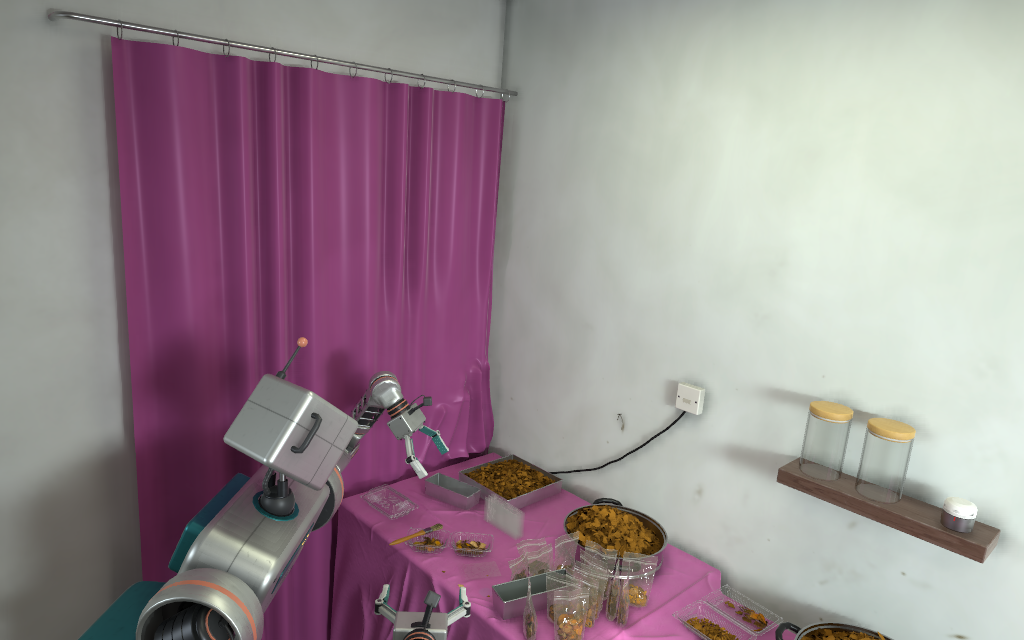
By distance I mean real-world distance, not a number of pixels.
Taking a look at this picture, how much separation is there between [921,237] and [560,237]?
114.0 centimetres

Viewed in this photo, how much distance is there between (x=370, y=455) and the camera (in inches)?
92.63

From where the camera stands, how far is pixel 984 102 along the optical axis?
145.0 cm

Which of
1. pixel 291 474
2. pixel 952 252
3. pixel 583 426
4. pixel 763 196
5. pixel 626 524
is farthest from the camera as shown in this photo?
pixel 583 426

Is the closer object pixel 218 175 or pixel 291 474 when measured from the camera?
pixel 291 474

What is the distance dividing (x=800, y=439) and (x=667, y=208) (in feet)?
2.518

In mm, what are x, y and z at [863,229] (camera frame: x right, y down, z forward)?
(863, -222, 1653)

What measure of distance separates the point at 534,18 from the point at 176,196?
136.0cm

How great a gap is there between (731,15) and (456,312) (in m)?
1.317

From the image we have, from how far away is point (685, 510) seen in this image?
83.34 inches

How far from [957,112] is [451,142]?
1462 mm

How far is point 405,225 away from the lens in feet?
7.539

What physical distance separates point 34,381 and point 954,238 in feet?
7.367

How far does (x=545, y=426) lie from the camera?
2541mm

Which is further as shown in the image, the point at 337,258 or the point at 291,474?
the point at 337,258

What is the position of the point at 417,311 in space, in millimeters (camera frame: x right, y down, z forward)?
(-334, -30, 2380)

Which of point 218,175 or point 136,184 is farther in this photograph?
point 218,175

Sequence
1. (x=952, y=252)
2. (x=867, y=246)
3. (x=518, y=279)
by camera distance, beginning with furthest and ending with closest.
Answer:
1. (x=518, y=279)
2. (x=867, y=246)
3. (x=952, y=252)

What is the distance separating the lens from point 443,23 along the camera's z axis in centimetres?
230.7

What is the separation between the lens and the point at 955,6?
147.0 centimetres

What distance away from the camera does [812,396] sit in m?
1.786

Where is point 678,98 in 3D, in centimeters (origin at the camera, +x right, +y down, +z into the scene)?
(49.2, -65.5, 199.0)

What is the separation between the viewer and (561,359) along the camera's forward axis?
2445 millimetres
